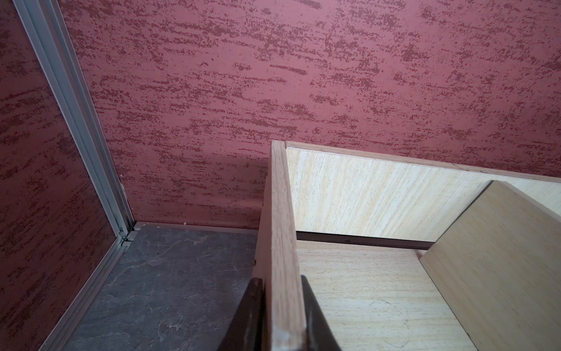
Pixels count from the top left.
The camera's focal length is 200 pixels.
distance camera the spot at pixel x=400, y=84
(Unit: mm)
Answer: The depth is 363 mm.
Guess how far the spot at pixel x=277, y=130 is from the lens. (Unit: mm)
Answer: Depth: 404 mm.
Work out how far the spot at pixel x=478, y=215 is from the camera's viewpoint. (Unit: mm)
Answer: About 175 mm from the camera.
